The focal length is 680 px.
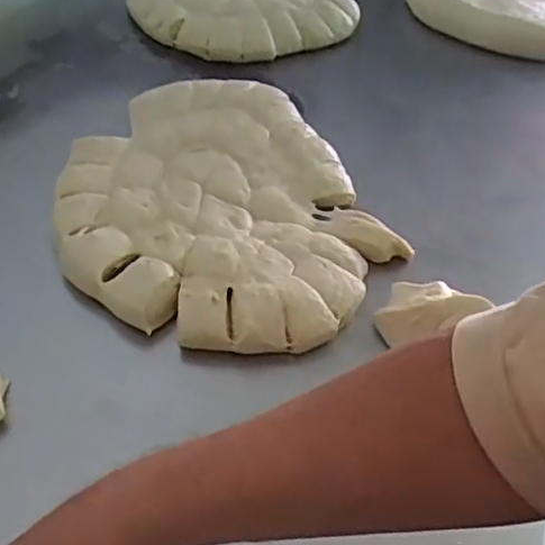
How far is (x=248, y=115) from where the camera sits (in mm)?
658

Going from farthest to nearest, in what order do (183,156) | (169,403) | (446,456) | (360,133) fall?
(360,133) > (183,156) > (169,403) > (446,456)

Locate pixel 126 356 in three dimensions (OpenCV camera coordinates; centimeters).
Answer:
(-11.1, 6.4, 51.7)

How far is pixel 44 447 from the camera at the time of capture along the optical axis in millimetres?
483

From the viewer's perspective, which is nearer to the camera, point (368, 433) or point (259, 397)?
point (368, 433)

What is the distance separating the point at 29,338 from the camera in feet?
1.644

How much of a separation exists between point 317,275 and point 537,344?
0.292 metres

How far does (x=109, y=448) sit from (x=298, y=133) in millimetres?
341

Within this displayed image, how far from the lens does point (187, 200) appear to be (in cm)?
58.4

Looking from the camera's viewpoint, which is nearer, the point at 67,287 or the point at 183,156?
the point at 67,287

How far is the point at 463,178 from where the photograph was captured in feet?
2.273

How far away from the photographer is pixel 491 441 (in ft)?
0.867

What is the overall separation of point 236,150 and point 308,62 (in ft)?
0.759

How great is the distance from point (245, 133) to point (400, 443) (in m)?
0.426

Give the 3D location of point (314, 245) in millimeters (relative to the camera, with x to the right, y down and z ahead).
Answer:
(34, -22, 563)

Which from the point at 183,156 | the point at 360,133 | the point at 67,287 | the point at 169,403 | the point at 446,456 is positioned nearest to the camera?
the point at 446,456

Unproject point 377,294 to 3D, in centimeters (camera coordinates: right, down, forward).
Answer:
(8.4, 1.8, 55.0)

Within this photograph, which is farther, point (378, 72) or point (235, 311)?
point (378, 72)

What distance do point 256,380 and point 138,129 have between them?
10.99 inches

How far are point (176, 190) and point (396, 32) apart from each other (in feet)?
1.407

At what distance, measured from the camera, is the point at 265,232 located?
575 mm

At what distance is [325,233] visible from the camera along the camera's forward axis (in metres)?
0.579

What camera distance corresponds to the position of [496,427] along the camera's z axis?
26.1 cm
